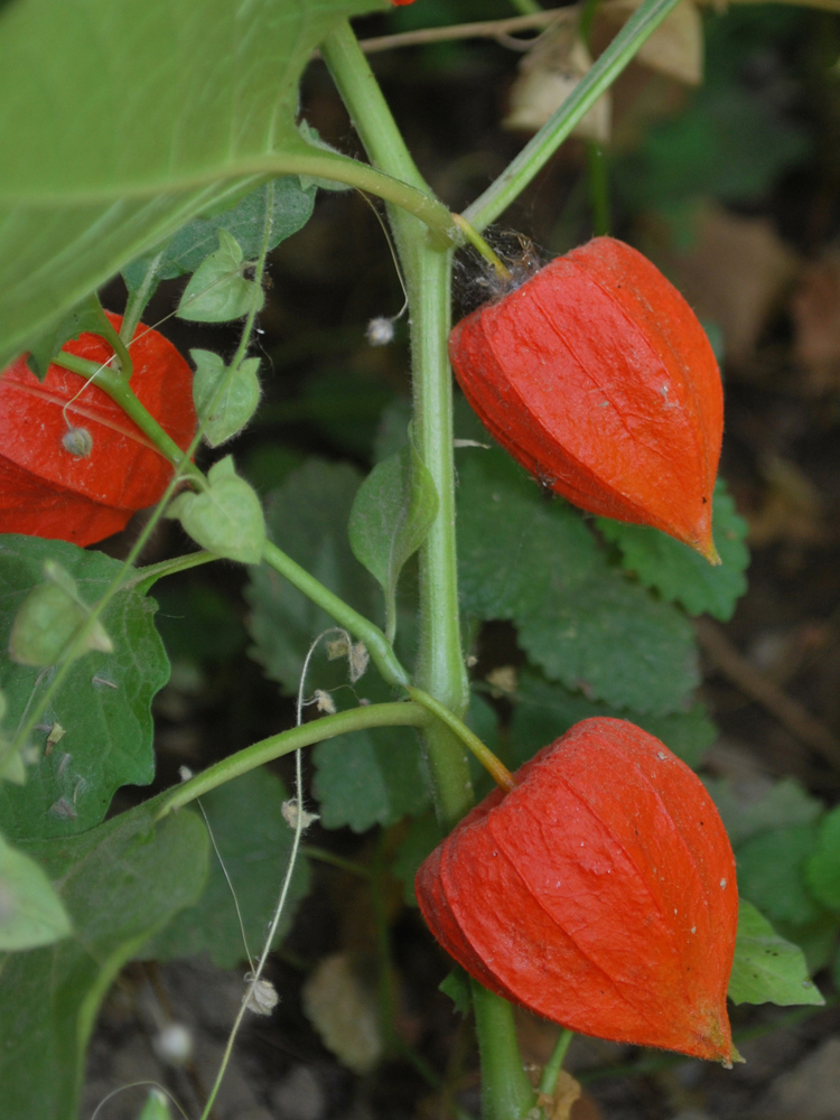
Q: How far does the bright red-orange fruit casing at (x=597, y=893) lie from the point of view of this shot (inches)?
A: Roughly 7.7 in from the viewpoint.
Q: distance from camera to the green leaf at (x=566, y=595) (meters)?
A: Around 0.292 m.
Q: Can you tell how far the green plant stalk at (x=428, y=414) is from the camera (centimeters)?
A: The camera is 22.1 cm from the green plant stalk at (x=428, y=414).
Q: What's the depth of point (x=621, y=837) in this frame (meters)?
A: Estimated at 0.196 m.
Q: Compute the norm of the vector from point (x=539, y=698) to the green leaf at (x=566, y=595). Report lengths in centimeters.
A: Close to 2.1 cm.
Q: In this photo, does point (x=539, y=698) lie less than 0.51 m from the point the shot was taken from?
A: Yes
